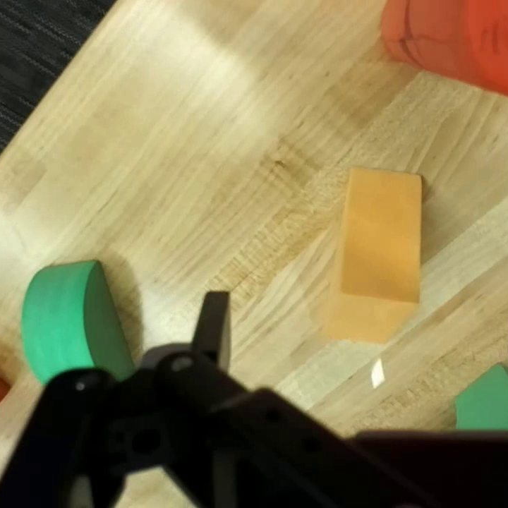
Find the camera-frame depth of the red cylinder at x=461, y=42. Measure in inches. Approximately 4.5 in
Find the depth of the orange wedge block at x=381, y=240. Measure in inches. Approximately 9.9 in
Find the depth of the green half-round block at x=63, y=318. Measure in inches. Approximately 10.8 in
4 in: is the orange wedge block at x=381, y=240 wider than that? No
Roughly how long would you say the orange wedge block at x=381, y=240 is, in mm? Approximately 96 mm
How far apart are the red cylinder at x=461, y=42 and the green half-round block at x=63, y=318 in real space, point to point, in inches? Approximately 9.4 in
